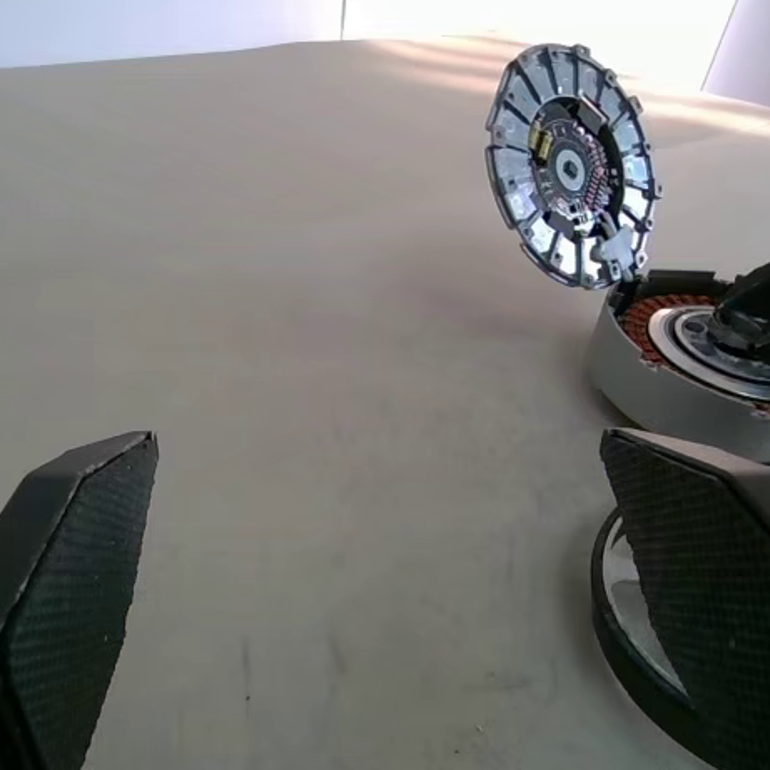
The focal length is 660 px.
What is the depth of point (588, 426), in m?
0.236
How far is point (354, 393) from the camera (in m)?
0.242
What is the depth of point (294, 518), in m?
0.193
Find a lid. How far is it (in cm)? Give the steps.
Position in the image: (568, 154)
Edges: (541, 46), (601, 288)
Size in pixels = √((601 - 541)² + (288 - 46)²) = 249 px
Real size ≈ 9.0 cm
Depth = focal length × real size / size in pixels = 660 × 9.0 / 249 = 23.9 cm
